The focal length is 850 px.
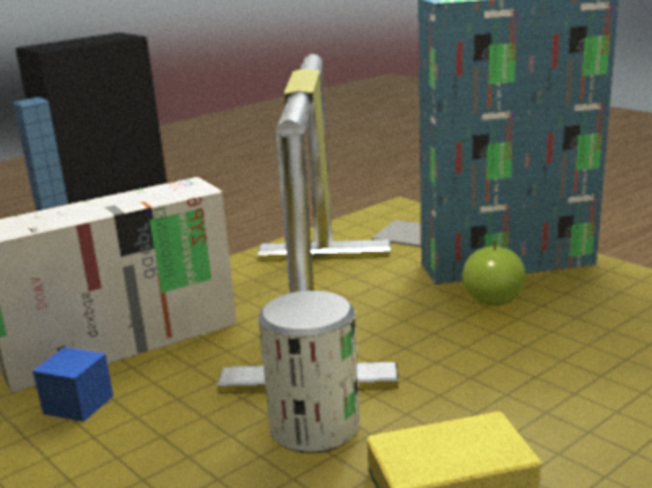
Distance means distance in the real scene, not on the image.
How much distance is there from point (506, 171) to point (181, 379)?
0.40m

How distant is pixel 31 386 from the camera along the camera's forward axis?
2.557 ft

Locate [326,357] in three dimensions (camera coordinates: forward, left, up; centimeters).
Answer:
(62.4, 0.0, -8.4)

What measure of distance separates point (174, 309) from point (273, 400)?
219mm

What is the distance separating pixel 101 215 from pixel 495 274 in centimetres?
38.4

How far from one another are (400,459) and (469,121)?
0.41 meters

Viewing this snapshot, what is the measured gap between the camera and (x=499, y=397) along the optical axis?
71.7 centimetres

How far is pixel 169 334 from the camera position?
2.752ft

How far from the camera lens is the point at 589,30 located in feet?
2.84

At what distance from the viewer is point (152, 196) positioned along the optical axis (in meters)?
0.82

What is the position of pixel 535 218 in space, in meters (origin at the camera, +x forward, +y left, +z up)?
(0.930, -0.230, 0.027)

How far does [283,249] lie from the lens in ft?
3.38

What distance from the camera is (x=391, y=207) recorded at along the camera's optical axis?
3.900 feet

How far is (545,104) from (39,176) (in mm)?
1609

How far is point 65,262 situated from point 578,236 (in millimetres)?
547

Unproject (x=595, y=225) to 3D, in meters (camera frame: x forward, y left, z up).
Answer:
(0.946, -0.301, 0.021)

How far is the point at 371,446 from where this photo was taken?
61.2 cm

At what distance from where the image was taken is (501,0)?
0.84m
